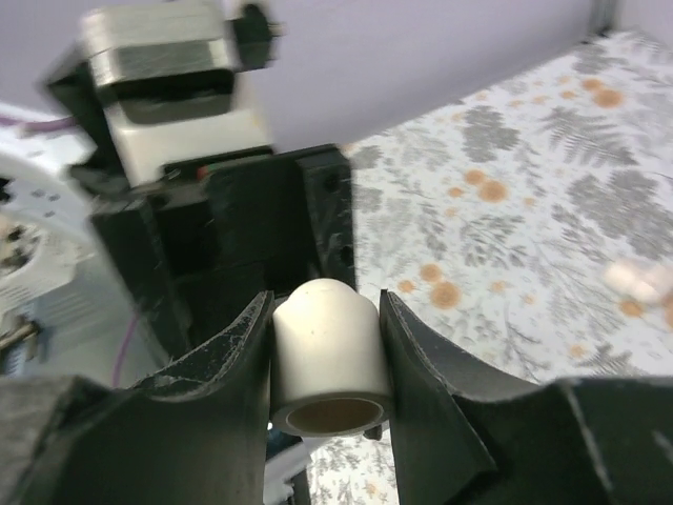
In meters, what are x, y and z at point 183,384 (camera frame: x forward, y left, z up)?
(0.071, 0.026, -0.023)

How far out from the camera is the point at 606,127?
0.605m

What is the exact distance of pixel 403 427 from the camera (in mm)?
100

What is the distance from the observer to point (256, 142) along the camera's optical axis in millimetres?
176

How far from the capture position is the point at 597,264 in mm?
508

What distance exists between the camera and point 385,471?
1.529 feet

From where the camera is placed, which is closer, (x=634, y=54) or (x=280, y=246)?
(x=280, y=246)

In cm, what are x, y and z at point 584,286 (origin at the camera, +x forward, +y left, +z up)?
(49.9, -30.5, -4.0)

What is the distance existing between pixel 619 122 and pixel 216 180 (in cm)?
66.8

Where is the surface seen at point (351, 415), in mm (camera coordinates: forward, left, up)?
(115, -5, -45)

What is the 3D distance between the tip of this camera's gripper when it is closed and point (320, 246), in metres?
0.031

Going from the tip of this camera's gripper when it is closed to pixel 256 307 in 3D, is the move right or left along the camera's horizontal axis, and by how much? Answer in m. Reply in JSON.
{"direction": "left", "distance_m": 0.022}

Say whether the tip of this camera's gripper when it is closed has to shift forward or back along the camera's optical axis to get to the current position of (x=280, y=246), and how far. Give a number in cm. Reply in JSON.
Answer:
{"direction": "forward", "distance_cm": 2.2}

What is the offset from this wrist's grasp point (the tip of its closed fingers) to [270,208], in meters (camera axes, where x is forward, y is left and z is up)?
(0.015, 0.023, 0.036)

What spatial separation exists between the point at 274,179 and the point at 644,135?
25.16 inches

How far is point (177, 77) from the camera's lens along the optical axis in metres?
0.140

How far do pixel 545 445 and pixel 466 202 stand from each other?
610 millimetres

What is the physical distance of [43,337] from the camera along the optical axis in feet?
2.490

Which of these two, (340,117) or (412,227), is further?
(340,117)

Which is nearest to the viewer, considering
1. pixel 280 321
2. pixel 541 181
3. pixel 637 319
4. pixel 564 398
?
pixel 564 398

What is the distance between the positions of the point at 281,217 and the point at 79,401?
134 millimetres

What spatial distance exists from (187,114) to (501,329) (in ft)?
1.495

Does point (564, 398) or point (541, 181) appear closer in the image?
point (564, 398)

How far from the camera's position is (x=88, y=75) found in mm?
187

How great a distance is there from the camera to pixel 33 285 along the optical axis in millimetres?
774

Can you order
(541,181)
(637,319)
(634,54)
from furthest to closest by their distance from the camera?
(634,54) → (541,181) → (637,319)

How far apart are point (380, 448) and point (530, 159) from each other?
46.5cm
